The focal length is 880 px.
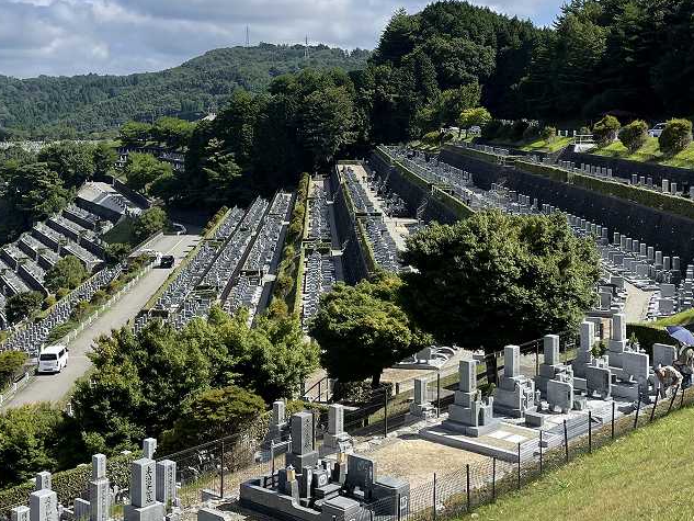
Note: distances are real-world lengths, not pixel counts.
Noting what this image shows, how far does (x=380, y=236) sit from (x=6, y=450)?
29.4 m

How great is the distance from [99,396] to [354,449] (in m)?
9.53

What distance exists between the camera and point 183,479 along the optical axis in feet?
64.7

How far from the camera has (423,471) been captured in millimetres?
17359

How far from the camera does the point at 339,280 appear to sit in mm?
53011

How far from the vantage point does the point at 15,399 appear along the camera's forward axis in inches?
1672

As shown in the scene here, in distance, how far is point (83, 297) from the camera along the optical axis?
67.8 metres

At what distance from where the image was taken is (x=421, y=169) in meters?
75.7

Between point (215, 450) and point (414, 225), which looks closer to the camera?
point (215, 450)

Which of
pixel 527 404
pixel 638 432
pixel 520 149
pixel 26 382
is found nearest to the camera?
pixel 638 432

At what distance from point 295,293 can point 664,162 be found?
68.7 feet

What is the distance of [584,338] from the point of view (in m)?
21.8

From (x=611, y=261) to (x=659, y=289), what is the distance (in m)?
5.79

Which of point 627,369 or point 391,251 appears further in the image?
point 391,251

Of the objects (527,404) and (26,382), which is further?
(26,382)

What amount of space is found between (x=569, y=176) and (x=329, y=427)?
110ft

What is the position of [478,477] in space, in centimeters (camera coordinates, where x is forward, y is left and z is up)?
(1626, -241, -389)

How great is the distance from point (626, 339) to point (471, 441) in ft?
24.2

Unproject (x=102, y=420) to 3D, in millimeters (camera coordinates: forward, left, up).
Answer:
(25287, 6514, -4227)

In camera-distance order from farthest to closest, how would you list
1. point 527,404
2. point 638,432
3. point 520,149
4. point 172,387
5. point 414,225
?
point 520,149
point 414,225
point 172,387
point 527,404
point 638,432

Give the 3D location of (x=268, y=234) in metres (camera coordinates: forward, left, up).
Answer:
(72.14, 6.25, 2.24)

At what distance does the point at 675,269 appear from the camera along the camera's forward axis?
33205 mm

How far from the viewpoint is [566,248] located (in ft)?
81.4
